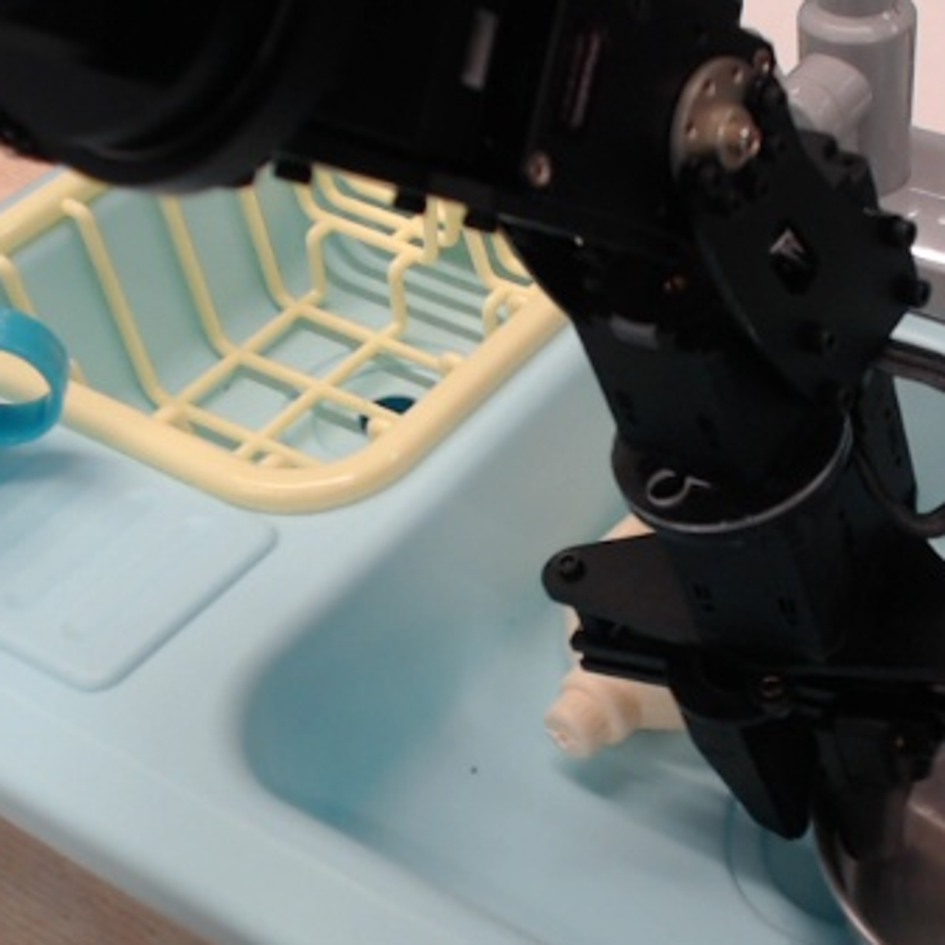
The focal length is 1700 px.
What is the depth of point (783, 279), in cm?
23.9
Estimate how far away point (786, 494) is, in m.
0.267
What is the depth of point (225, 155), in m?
0.160
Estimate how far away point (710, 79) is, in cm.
21.5
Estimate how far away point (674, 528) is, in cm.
27.1
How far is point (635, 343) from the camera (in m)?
0.253
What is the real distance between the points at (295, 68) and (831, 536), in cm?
15.2
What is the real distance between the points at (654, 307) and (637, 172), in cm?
4.4
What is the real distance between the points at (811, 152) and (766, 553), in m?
0.072
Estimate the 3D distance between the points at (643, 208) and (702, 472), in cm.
6.7
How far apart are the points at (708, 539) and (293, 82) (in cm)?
12.7
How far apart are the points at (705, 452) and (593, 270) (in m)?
0.033
